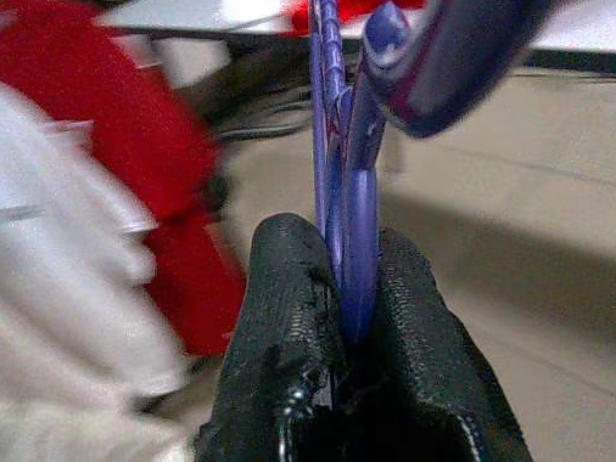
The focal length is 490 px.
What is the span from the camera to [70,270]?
60.6 cm

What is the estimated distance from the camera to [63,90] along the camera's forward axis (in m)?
0.541

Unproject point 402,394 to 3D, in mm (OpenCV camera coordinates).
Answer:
(11, 19, 58)

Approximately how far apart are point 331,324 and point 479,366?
1.9cm

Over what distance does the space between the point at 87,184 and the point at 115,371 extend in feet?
0.931

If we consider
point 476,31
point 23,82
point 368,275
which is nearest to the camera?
point 476,31

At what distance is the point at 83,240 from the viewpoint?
598mm

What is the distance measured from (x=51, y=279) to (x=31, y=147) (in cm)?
16.6

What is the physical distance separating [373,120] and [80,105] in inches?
22.50

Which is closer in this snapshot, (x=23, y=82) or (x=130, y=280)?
(x=23, y=82)

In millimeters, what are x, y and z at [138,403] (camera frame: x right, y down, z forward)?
(-251, 254, 735)

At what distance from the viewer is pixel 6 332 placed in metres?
0.587

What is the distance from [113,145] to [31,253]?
162mm

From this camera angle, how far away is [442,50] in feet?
0.160

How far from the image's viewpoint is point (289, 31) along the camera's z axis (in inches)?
18.59

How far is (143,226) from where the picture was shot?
62.3cm

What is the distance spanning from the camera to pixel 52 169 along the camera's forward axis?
0.544 m

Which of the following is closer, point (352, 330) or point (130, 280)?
point (352, 330)

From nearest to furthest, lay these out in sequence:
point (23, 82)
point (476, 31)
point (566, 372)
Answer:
point (476, 31) < point (23, 82) < point (566, 372)

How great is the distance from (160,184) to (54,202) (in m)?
0.121

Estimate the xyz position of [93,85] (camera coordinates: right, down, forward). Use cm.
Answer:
(-24.2, -16.3, 54.1)

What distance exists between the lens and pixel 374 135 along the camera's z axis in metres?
0.062

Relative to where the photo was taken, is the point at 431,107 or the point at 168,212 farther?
the point at 168,212
